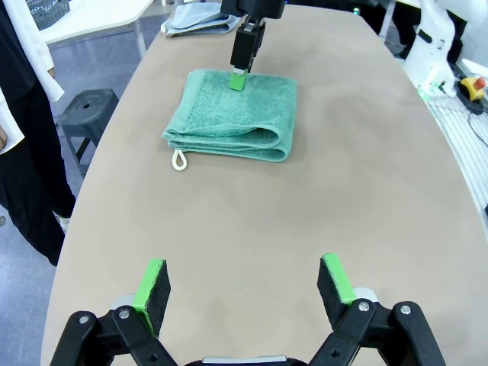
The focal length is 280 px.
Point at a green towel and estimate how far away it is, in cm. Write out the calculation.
Location: (217, 120)
Edge pixels: (178, 108), (294, 121)
Apparent size = sqrt((294 - 178)**2 + (121 - 108)**2) = 117 px
Real size ~ 17.4 cm
Depth = focal length * real size / apparent size = 280 * 17.4 / 117 = 41.6 cm
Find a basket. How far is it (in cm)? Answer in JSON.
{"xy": [46, 11], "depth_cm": 74.8}
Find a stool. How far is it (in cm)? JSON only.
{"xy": [85, 118], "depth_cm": 111.8}
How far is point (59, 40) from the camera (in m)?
0.72
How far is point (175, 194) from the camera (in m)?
0.34
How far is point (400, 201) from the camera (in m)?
0.33
